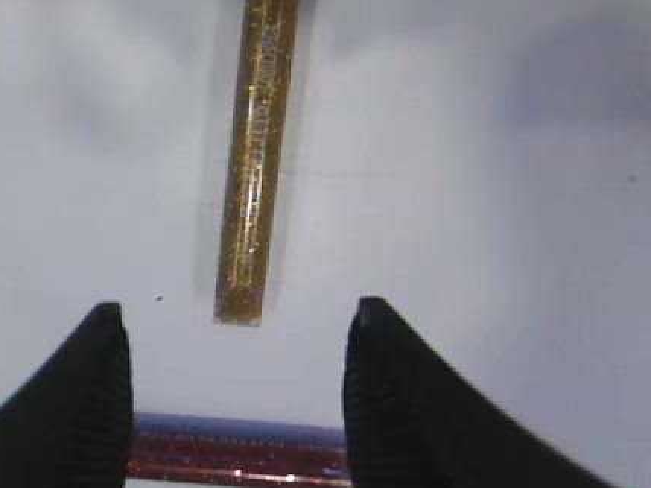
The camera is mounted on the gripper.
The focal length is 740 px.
- Would the red glitter glue tube located at [222, 452] have to shift to the right or to the left to be centred horizontally in the shot?
= right
- Is 1 in of forward travel too little to carry the fingertips to the point where they line up with the red glitter glue tube located at [222, 452]?
= yes
- Is the gold glitter glue tube located more than 0.8 in to one side of the gripper's pointing line?
= yes
- Will the fingertips go beyond the gold glitter glue tube located at [269, 6] if the gripper is pushed forward 2 in?
= no
- I need the image direction: is the gold glitter glue tube located at [269, 6] up or down from the red glitter glue tube located at [222, 452] in this shot?
= up
